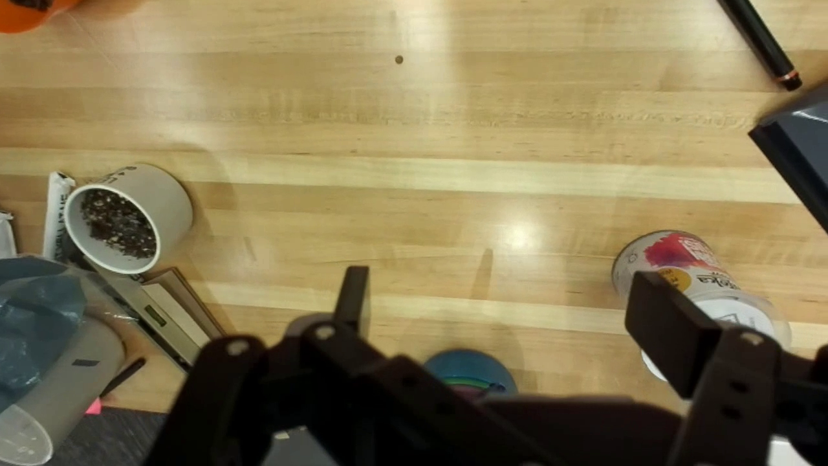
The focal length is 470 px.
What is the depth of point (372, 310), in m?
0.45
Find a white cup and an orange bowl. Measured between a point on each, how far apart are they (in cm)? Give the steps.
White cup: at (139, 182), depth ≈ 37.2 cm
Orange bowl: at (21, 18), depth ≈ 32.1 cm
Gap in the image plane ≈ 11.6 cm
Depth gap = 37.2 − 32.1 = 5.1 cm
Straight-line distance = √(gap in the image plane² + depth gap²) = √(11.6² + 5.1²) = 12.7 cm
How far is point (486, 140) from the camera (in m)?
0.35
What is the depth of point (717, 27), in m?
0.30
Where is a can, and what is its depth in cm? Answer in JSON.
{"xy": [671, 253], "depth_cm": 34.0}
